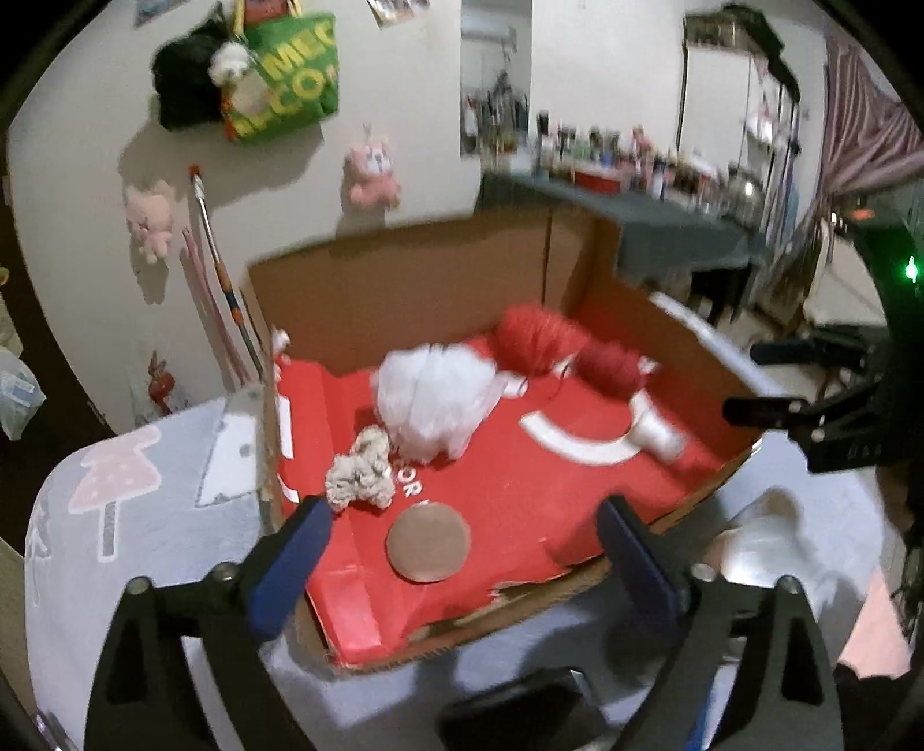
> Going by the photo, to move the red pouf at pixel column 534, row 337 to where the cardboard box at pixel column 351, row 301 is, would you go right or left?
Left
> On the image's horizontal axis, does the cardboard box at pixel column 351, row 301 fall left or right of the cloth at pixel column 531, row 647?
Left
> Please say whether the red pouf is too wide for gripper fingers that open to 15 centimetres. Answer yes or no.
No
> In the image, is the cloth at pixel column 531, row 647 down or up with respect to the red pouf?
Down
